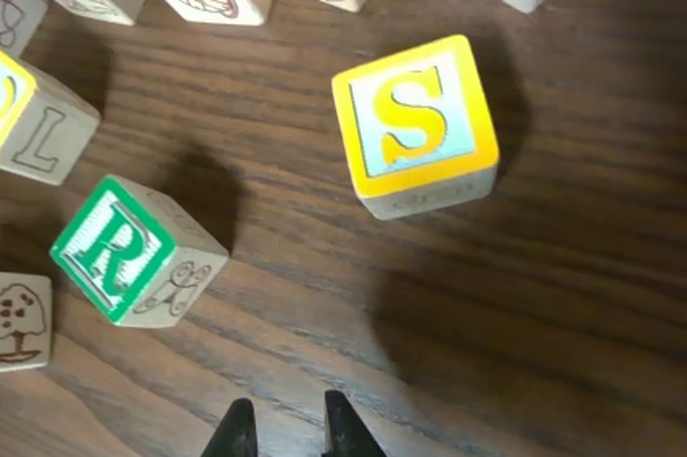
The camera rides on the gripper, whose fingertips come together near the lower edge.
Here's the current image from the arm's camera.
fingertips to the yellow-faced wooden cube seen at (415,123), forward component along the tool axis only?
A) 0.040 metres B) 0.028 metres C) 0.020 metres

A)

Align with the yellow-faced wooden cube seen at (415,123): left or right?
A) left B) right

B)

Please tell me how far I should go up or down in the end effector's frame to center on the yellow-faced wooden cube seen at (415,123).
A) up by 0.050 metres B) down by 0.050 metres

A)

